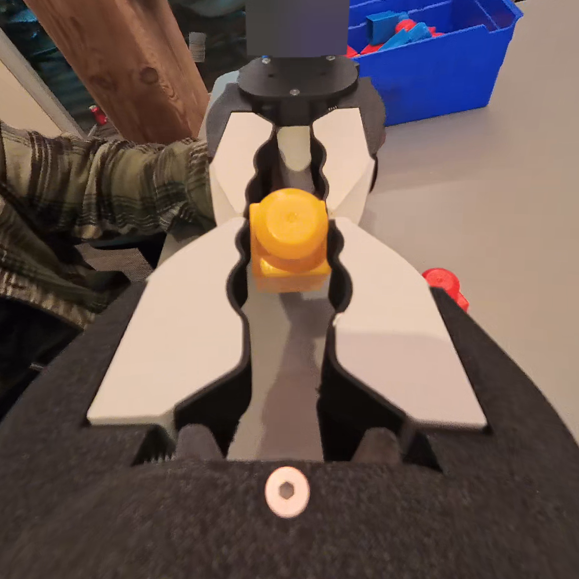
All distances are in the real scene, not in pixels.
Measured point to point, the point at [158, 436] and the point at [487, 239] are 0.331 m apart.
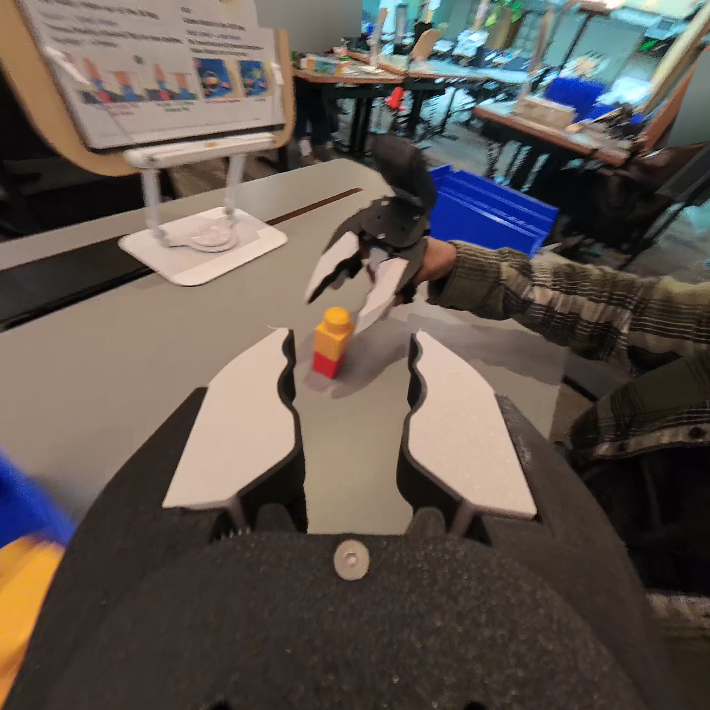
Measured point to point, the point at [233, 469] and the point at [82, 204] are 1.351 m apart.
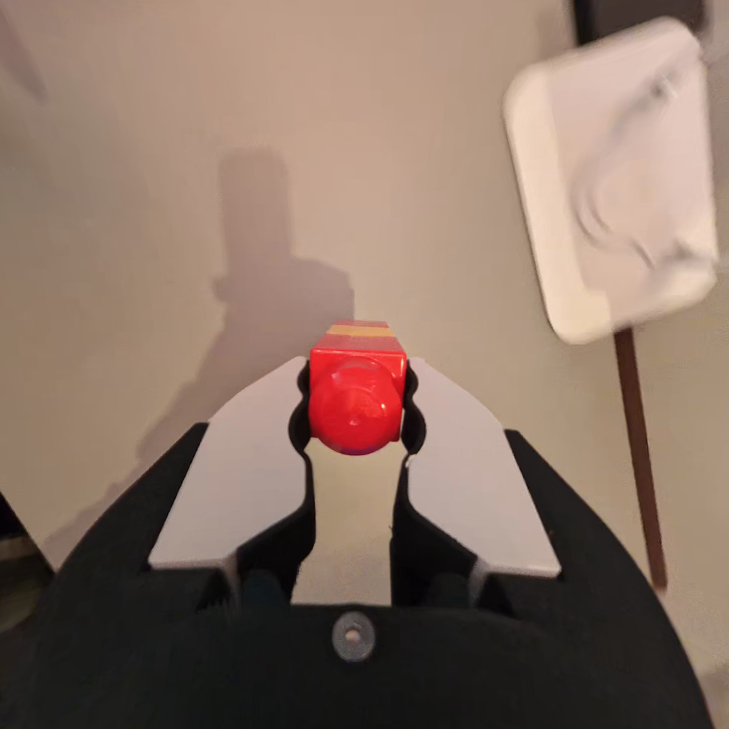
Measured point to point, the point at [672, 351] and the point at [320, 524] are 0.392 m apart.
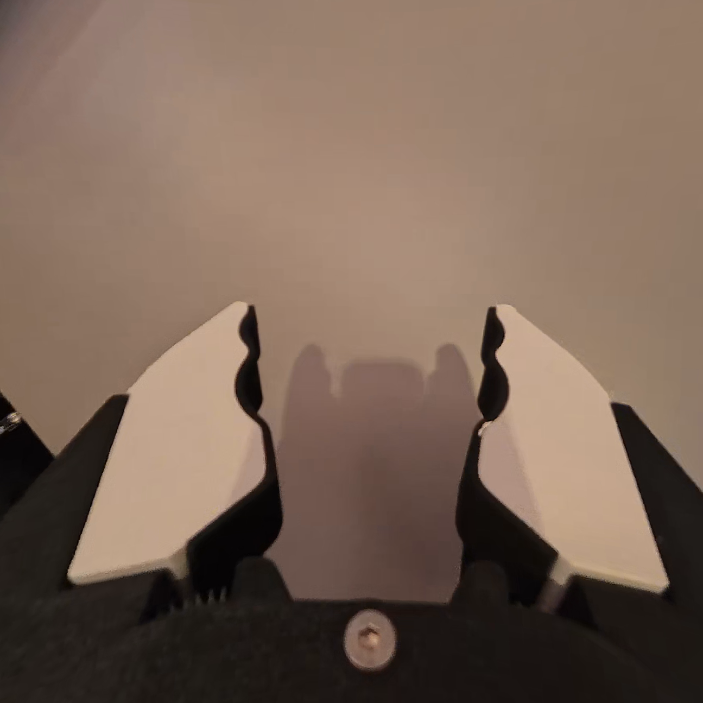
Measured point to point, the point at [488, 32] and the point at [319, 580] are 0.353 m apart.
